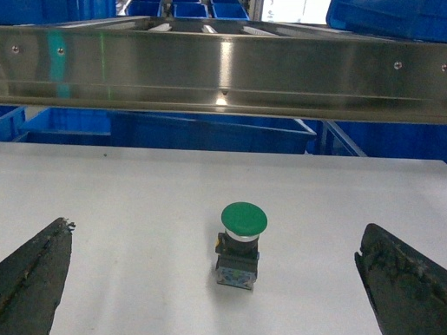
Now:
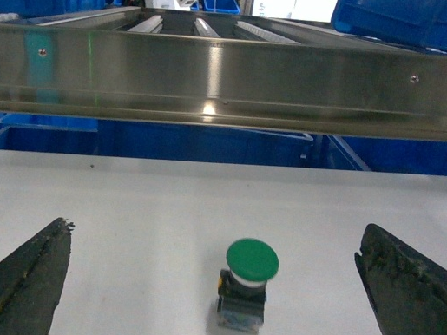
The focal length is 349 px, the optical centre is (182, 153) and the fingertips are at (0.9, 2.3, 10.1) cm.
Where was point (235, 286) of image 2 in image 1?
[230, 244]
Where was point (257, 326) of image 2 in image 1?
[251, 282]
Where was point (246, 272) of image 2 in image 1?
[239, 228]
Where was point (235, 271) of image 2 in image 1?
[229, 228]
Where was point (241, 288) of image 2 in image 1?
[235, 244]
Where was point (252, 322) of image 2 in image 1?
[246, 278]
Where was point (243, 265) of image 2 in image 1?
[236, 222]
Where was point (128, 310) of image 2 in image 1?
[137, 270]
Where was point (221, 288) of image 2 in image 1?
[218, 247]
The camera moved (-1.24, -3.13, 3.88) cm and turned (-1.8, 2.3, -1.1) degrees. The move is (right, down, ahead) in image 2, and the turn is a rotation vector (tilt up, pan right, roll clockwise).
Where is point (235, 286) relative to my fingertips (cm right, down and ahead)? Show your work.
Match in image 1: (230, 244)
Lens distortion: small
With the camera's turn undone = (230, 244) rotated by (1.8, -2.3, 1.1) degrees = (214, 233)
Parallax in y = 233 − 286 = -53 px
Pixels from centre = 233 − 153 = 80 px
Depth = (focal length × move down − pixels from centre × move ahead) ÷ parallax = (349 × (-3.13) − 80 × 3.88) ÷ (-53) = (-1092.37 − 310.4) ÷ (-53) = -1402.77 ÷ (-53) = 26.5 cm
Right of the camera = (x − centre x) × depth ÷ focal length = (235 − 182) × 26.5 ÷ 349 = 4.0 cm
Down from the camera = (y − centre y) × depth ÷ focal length = (286 − 153) × 26.5 ÷ 349 = 10.1 cm
Offset = (right, down, depth) − fingertips = (4.0, 10.1, 26.5) − (0.9, 2.3, 10.1) = (3.1, 7.8, 16.4) cm
Between the fingers? no
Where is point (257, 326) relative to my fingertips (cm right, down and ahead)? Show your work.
Match in image 1: (251, 282)
Lens distortion: small
With the camera's turn undone = (251, 282) rotated by (1.8, -2.3, 1.1) degrees = (234, 270)
Parallax in y = 270 − 326 = -56 px
Pixels from centre = 270 − 153 = 117 px
Depth = (focal length × move down − pixels from centre × move ahead) ÷ parallax = (349 × (-3.13) − 117 × 3.88) ÷ (-56) = (-1092.37 − 453.96) ÷ (-56) = -1546.33 ÷ (-56) = 27.6 cm
Right of the camera ≈ 6.0 cm
Down from the camera ≈ 13.9 cm
Offset = (right, down, depth) − fingertips = (6.0, 13.9, 27.6) − (0.9, 2.3, 10.1) = (5.1, 11.6, 17.5) cm
Between the fingers? no
